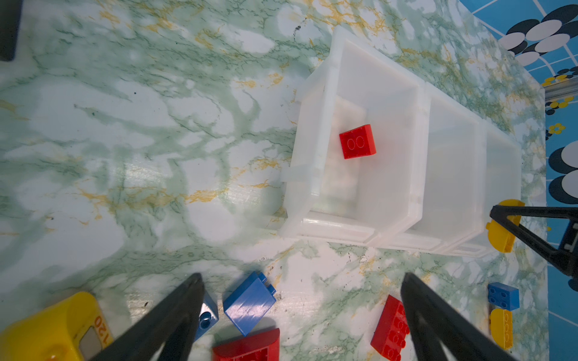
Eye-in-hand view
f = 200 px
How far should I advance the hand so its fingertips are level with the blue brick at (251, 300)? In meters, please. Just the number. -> 0.06
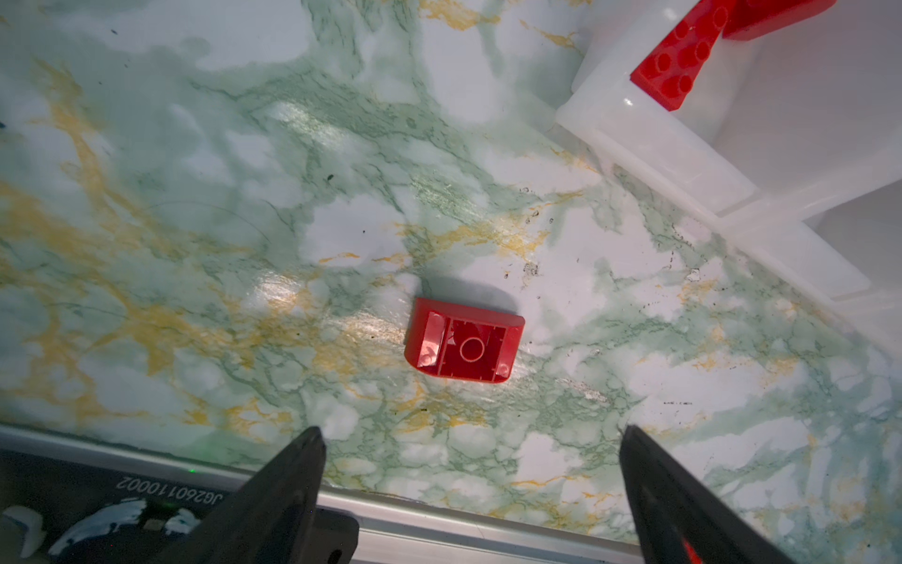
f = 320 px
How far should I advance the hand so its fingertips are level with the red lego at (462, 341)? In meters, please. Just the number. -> 0.07
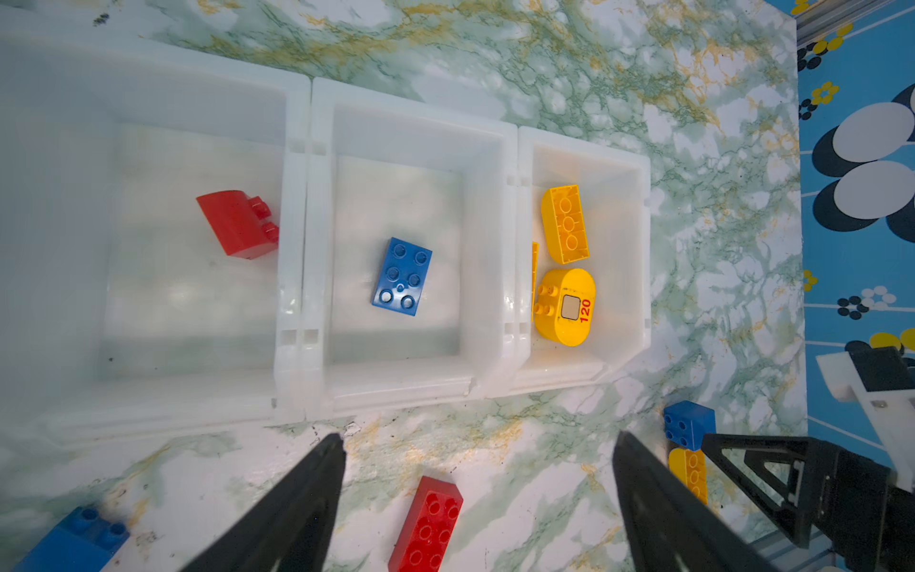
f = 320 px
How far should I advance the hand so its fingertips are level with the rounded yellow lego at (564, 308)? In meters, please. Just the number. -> 0.16
